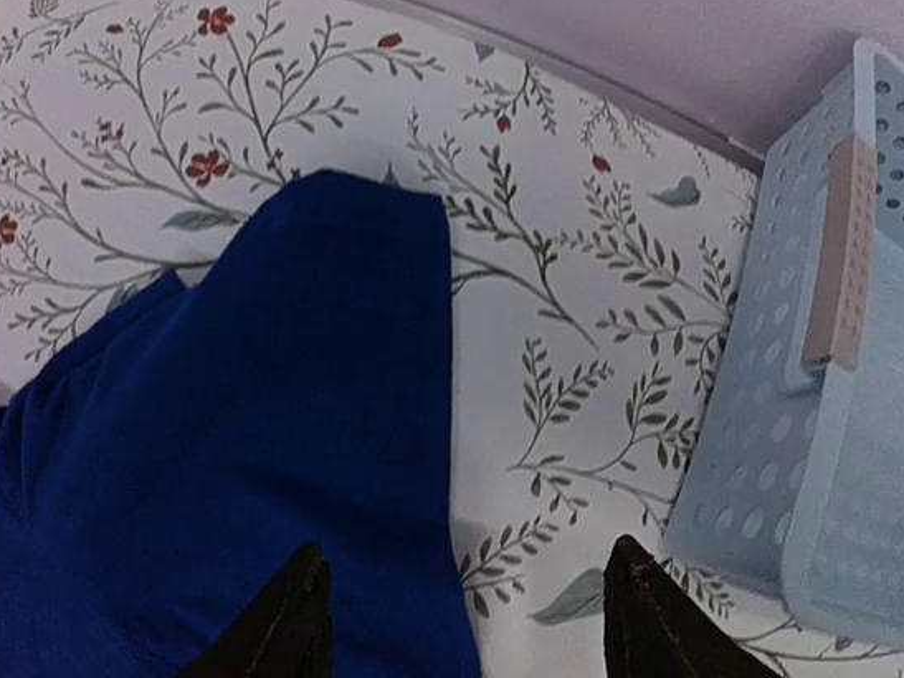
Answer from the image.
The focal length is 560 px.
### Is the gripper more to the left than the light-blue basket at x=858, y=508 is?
yes

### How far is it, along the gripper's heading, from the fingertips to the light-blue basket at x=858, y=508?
about 7.1 centimetres

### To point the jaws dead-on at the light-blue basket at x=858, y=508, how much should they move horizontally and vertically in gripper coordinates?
right: 18.2 centimetres / down: 9.2 centimetres

